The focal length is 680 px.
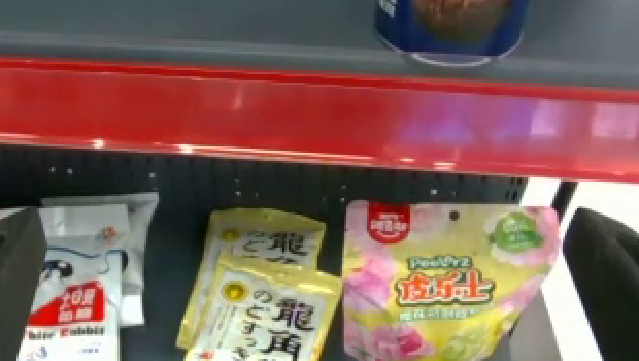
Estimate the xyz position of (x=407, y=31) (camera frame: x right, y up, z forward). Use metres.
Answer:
(0.035, 0.062, 0.300)

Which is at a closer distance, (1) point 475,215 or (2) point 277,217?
(1) point 475,215

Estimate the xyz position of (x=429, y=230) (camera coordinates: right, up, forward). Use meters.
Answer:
(0.089, -0.043, 0.575)

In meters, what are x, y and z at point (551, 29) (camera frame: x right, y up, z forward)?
(0.103, 0.067, 0.328)

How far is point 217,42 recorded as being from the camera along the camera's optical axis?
308 millimetres

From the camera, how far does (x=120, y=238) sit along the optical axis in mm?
705

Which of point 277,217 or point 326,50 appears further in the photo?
point 277,217

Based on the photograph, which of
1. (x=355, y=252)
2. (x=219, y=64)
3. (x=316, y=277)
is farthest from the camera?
(x=316, y=277)

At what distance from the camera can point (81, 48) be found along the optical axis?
30.5 cm

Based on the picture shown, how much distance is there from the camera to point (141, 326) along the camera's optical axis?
0.690m

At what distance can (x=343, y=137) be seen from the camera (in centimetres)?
31.3

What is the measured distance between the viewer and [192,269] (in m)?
0.751

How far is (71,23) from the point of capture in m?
0.319

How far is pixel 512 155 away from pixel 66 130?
20.6 centimetres

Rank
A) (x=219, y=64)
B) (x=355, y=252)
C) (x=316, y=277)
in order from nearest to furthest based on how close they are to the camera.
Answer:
(x=219, y=64) < (x=355, y=252) < (x=316, y=277)

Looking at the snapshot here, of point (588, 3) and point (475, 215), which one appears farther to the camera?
point (475, 215)

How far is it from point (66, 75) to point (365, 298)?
1.210 feet

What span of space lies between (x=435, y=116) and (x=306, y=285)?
0.431 metres

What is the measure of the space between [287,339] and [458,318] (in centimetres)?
17.1

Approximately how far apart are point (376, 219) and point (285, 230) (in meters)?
0.220

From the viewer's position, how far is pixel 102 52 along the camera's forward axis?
30.5cm

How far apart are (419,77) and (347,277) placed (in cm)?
31.0

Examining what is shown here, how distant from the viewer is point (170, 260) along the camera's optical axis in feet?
2.481
